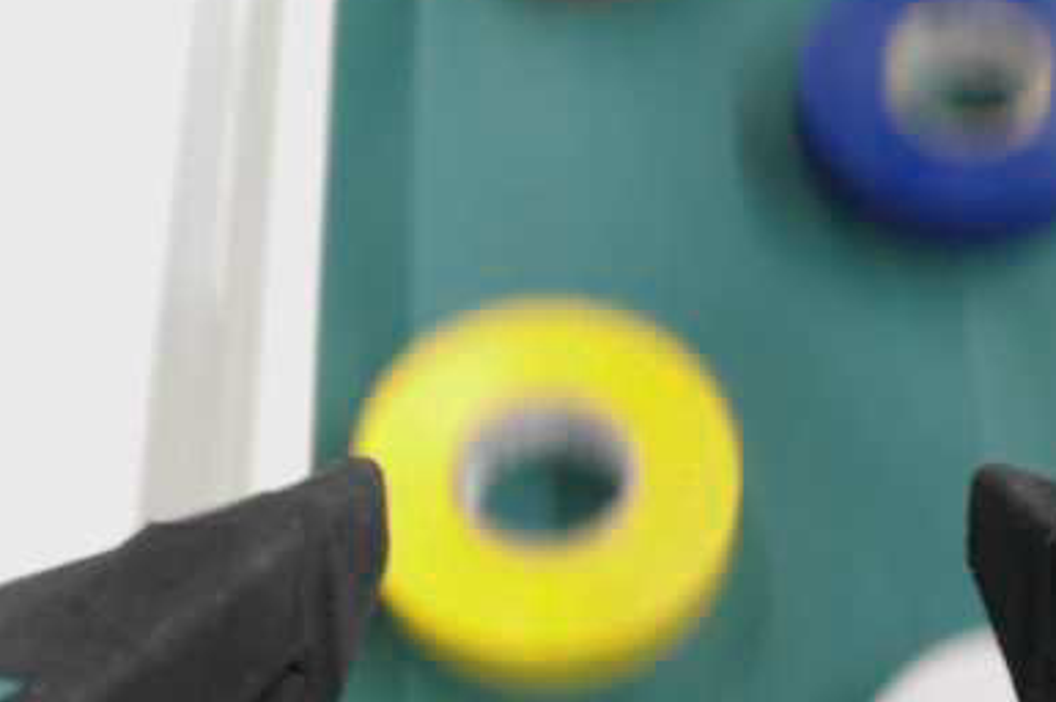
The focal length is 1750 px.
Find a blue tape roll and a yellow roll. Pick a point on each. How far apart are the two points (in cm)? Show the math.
Blue tape roll: at (914, 182), depth ~ 36.8 cm
Yellow roll: at (525, 374), depth ~ 34.1 cm
Difference across the image ~ 9.0 cm
Depth difference = 36.8 - 34.1 = 2.7 cm
Straight-line distance = sqrt(difference across the image**2 + depth difference**2) = sqrt(9.0**2 + 2.7**2) = 9.4 cm
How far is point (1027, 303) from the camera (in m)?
0.371
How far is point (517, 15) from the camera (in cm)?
40.9
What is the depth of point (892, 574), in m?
0.339
